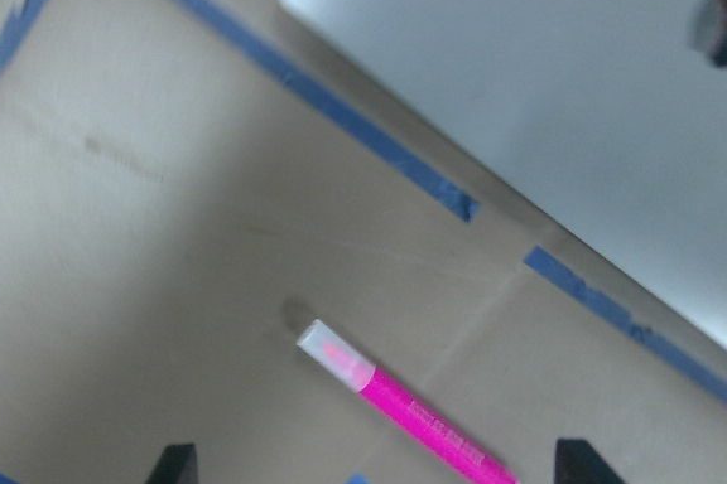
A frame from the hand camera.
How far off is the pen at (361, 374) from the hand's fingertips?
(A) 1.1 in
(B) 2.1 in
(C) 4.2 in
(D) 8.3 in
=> C
